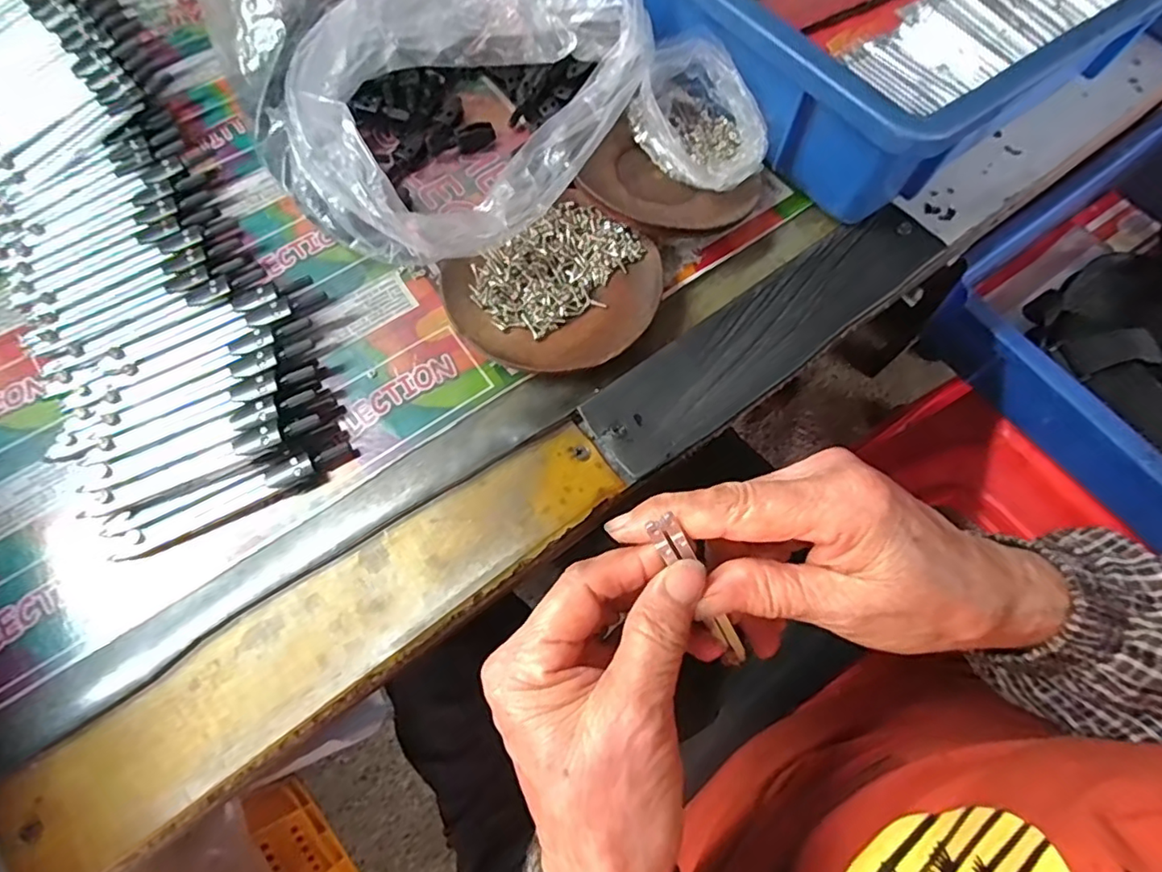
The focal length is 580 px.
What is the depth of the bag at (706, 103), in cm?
33.1
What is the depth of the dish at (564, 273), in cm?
31.0
